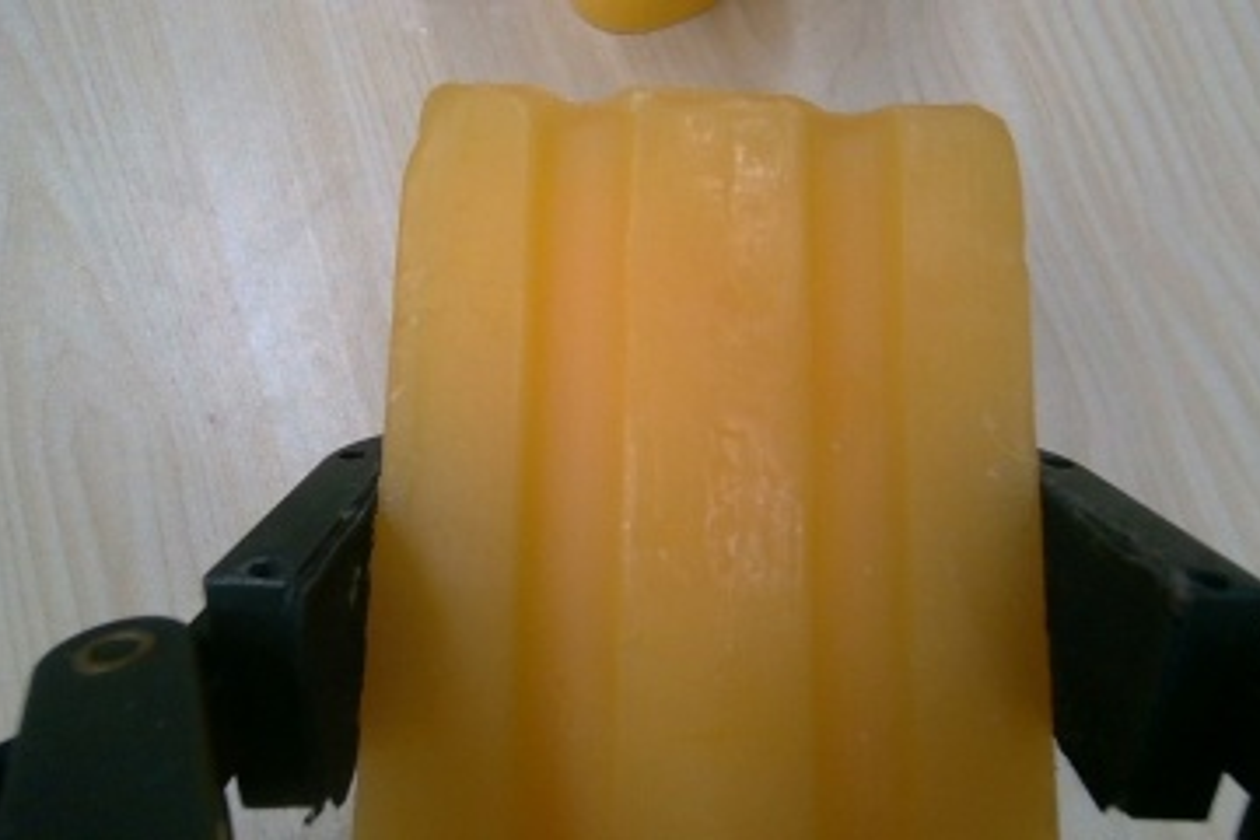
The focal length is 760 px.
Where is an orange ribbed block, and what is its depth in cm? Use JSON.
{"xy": [705, 617], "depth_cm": 7.4}
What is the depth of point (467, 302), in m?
0.08
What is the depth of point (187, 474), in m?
0.15
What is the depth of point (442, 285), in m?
0.08
